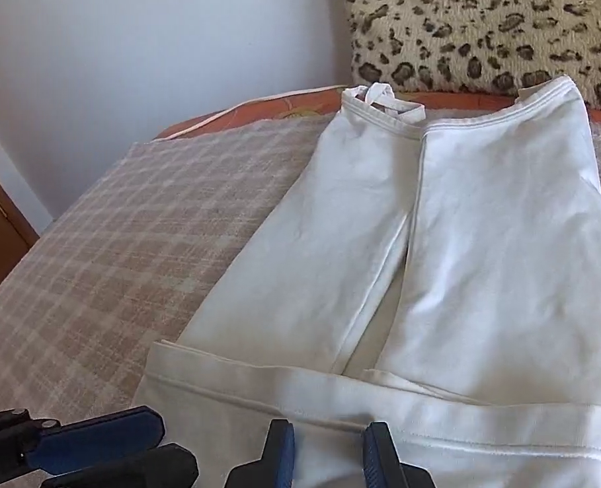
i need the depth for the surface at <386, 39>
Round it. roughly 0.36 metres
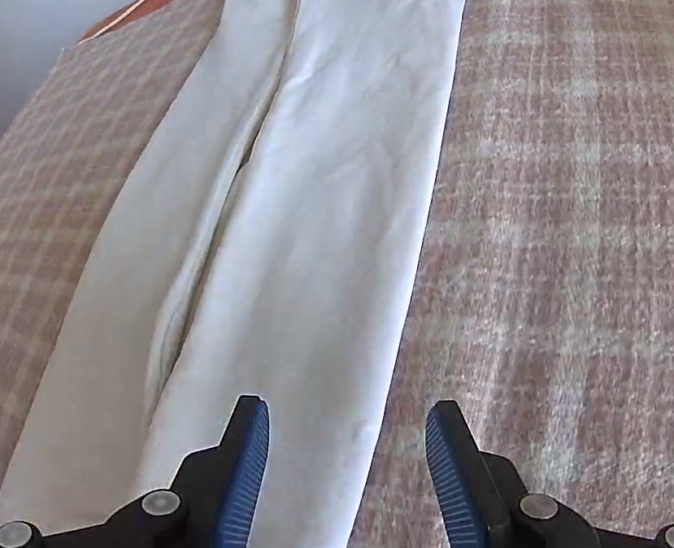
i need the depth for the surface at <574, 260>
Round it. roughly 0.15 metres
